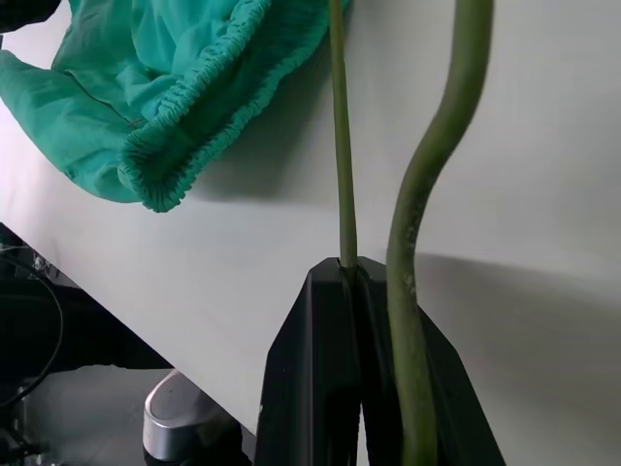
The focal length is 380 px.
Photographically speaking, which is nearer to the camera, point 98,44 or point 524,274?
point 524,274

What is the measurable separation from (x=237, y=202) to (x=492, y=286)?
103mm

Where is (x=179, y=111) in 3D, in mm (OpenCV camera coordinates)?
(-39, -38, 120)

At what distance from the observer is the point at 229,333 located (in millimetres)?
165

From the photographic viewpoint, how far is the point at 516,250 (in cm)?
9.6

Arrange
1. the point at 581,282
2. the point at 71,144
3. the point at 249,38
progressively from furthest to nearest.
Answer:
1. the point at 71,144
2. the point at 249,38
3. the point at 581,282

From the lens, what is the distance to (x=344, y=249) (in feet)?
0.286

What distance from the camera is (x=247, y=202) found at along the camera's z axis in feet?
0.517

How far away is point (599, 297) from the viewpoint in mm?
86

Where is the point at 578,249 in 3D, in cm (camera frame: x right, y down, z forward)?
(6.4, 0.4, 8.9)

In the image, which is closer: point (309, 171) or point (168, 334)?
point (309, 171)

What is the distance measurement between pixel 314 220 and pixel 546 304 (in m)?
0.073

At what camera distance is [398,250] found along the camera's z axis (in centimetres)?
6.1

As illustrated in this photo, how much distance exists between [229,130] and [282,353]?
0.296 ft

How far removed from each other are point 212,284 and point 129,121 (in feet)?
0.276

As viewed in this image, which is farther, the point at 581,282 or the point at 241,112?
the point at 241,112

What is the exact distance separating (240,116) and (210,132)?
1.2 centimetres

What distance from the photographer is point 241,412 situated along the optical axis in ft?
0.525

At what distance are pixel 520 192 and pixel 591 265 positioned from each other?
23mm

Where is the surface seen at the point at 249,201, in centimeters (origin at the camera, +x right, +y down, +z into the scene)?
(-2.3, -1.3, 15.7)

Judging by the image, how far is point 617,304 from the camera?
3.32 inches

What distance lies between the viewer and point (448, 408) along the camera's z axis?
58 millimetres

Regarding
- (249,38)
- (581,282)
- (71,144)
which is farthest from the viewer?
(71,144)
